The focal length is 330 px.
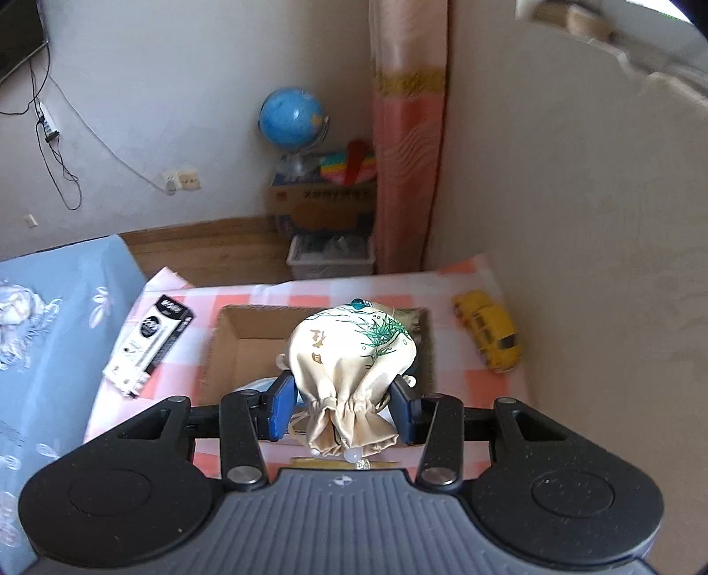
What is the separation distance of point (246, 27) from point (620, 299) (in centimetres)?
113.5

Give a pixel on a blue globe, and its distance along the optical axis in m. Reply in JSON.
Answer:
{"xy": [291, 117], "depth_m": 0.819}

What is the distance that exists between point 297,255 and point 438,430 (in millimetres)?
1066

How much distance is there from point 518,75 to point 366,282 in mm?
361

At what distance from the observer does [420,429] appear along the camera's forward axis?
9.3cm

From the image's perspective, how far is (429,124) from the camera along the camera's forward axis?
2.098ft

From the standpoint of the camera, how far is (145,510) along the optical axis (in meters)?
0.041

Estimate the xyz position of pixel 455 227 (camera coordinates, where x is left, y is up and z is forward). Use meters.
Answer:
(-0.237, 0.162, 0.659)

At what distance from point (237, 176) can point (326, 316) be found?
1.214 metres

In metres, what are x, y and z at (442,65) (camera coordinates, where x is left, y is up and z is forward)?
(-0.205, 0.493, 0.529)

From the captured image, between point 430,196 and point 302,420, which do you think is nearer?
point 302,420

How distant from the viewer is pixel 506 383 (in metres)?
0.355

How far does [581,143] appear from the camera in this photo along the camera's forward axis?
22.1 centimetres

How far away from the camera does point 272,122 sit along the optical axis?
830mm

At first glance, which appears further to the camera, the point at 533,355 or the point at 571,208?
the point at 533,355

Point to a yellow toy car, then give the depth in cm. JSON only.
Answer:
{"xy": [489, 329], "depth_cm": 36.2}

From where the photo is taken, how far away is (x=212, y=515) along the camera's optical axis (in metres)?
0.045

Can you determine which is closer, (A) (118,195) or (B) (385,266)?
(B) (385,266)

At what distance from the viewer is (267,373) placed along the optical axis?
377 mm

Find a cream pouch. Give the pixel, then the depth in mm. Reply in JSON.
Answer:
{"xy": [352, 354], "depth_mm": 135}
